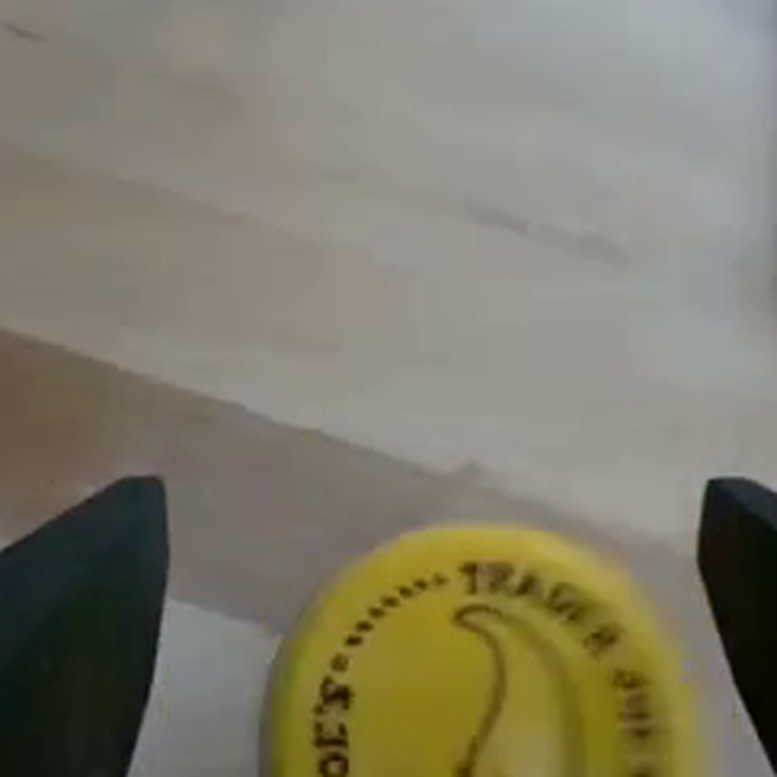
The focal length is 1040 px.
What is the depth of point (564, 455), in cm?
23.0
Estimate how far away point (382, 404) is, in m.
0.234
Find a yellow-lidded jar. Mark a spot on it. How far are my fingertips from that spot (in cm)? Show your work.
Where the fingertips would meet: at (444, 520), depth ≈ 10.9 cm
Yellow-lidded jar: at (484, 743), depth ≈ 11.2 cm
Forward = object depth − fingertip depth = 11.2 − 10.9 = 0.3 cm
Right of the fingertips ≈ 0.5 cm
Down from the fingertips ≈ 2.5 cm
Total distance = √(forward² + right² + down²) = √(0.3² + 0.5² + 2.5²) = 2.6 cm
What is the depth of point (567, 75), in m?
0.257
